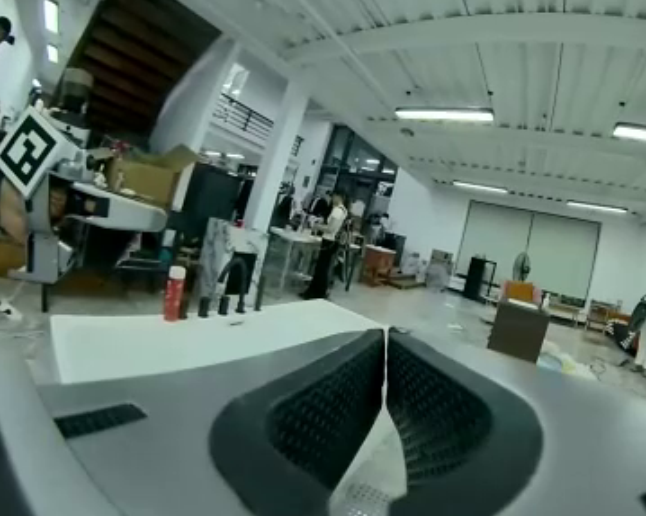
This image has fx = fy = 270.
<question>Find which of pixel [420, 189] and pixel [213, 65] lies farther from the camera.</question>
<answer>pixel [420, 189]</answer>
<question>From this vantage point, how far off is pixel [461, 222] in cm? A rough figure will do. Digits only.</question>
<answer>557</answer>
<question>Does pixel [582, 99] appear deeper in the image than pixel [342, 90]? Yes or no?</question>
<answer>no</answer>
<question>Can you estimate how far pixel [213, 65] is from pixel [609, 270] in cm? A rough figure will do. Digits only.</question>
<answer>789</answer>
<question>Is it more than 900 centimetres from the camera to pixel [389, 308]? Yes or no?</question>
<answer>no</answer>
